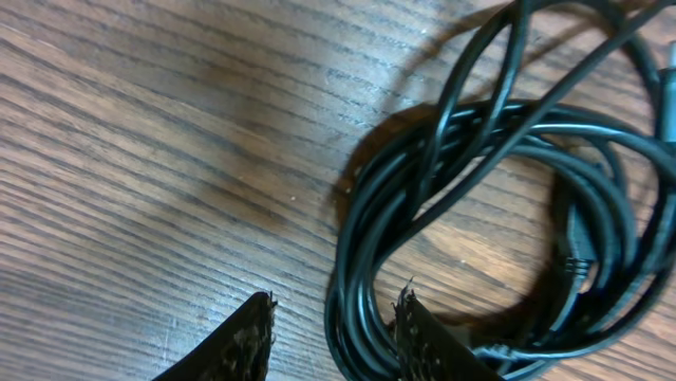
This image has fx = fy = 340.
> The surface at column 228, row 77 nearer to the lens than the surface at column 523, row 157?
yes
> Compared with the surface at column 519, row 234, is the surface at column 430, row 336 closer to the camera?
yes
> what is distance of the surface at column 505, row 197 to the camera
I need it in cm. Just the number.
13.3
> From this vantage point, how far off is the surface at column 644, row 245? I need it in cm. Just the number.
13.3
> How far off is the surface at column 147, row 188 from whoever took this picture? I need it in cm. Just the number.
11.3
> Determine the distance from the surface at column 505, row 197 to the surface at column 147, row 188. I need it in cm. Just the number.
13.0
